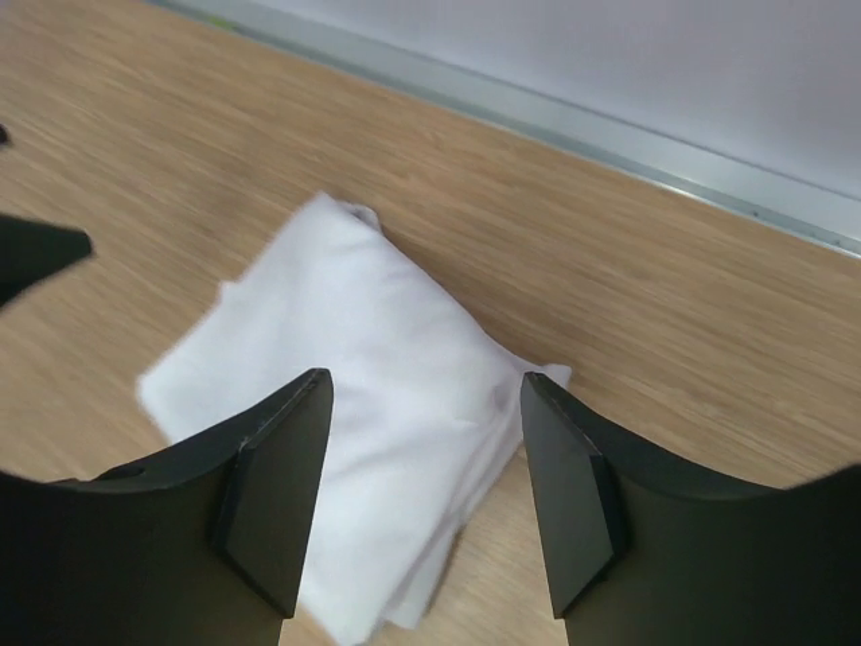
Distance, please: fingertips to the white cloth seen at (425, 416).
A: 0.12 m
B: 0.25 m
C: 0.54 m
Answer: A
